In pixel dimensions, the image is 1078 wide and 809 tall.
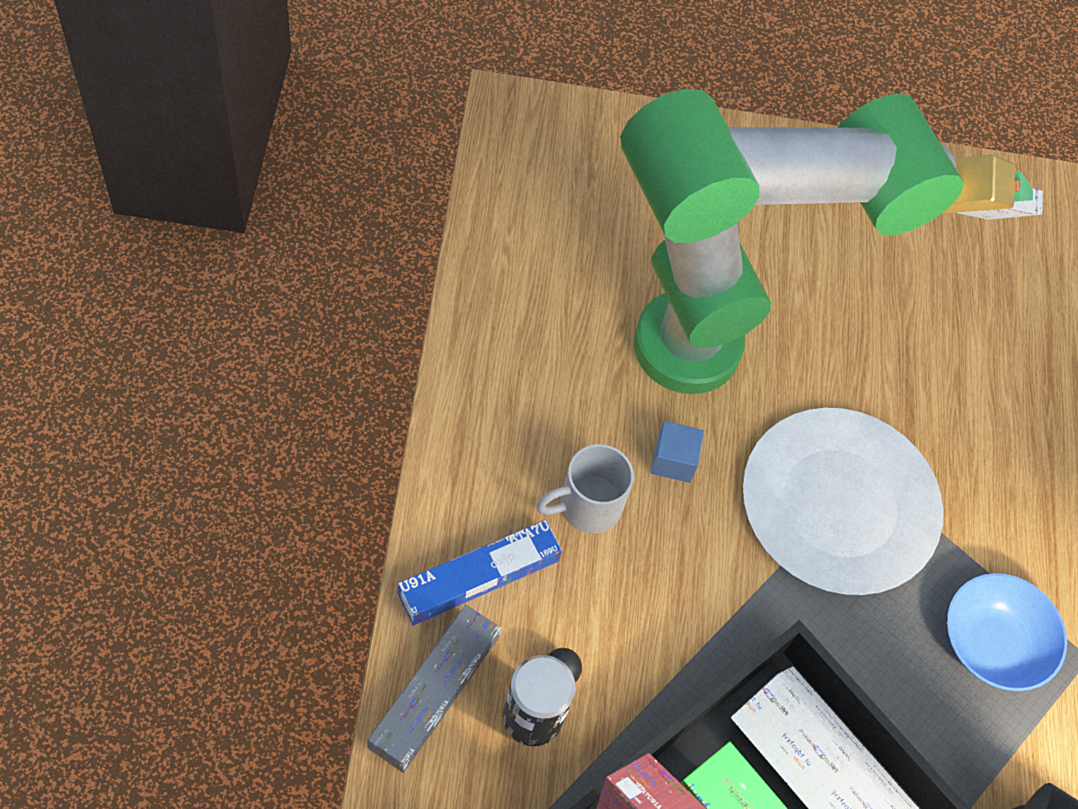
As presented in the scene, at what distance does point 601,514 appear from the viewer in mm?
1653

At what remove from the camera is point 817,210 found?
194.8 centimetres

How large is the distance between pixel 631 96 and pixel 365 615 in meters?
0.96

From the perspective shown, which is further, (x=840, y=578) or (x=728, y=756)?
(x=840, y=578)

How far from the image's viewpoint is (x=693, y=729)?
5.260 ft

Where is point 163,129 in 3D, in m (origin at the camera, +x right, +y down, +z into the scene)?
(-0.631, -0.462, 2.457)

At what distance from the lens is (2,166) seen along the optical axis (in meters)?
2.73

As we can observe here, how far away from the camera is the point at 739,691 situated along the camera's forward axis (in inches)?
64.10

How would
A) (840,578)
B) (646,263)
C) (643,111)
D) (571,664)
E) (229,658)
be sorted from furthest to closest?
(229,658), (646,263), (840,578), (571,664), (643,111)

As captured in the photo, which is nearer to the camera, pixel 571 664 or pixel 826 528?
pixel 571 664

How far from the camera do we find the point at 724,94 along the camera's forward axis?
2.98 meters

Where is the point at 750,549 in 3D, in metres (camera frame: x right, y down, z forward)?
(0.248, 0.170, 1.712)

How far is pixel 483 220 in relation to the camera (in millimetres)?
1889

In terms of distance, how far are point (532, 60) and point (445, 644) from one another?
168.7 cm

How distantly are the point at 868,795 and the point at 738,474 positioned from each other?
42.1cm

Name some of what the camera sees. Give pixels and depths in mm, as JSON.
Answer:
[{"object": "box", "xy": [479, 572], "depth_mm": 1630}, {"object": "can", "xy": [538, 700], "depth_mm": 1480}]

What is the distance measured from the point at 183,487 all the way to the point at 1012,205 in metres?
1.44

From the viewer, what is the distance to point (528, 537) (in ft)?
5.43
